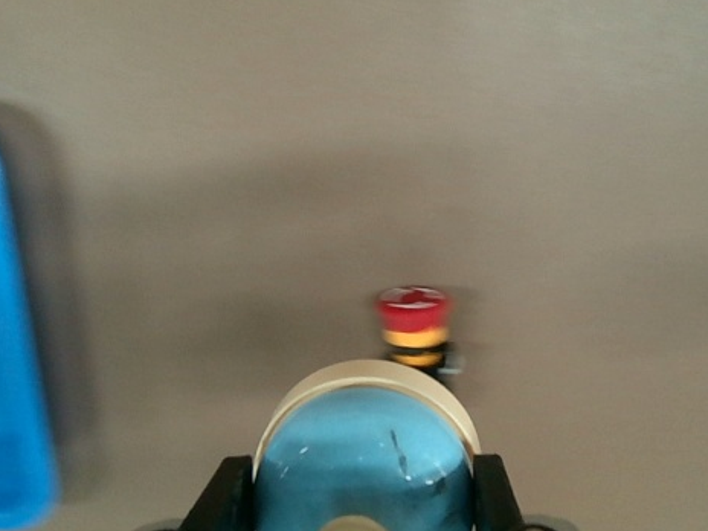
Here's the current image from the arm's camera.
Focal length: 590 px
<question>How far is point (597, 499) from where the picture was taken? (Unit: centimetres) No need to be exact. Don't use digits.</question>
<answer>Thirty-seven centimetres.</answer>
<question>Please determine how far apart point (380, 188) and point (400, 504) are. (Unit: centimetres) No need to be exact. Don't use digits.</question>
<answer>Twenty-two centimetres.</answer>
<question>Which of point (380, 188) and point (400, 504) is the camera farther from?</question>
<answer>Point (380, 188).</answer>
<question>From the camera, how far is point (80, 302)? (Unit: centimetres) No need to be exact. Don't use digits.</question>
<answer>Thirty-seven centimetres.</answer>
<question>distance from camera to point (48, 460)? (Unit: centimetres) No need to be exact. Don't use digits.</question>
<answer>Thirty-seven centimetres.</answer>
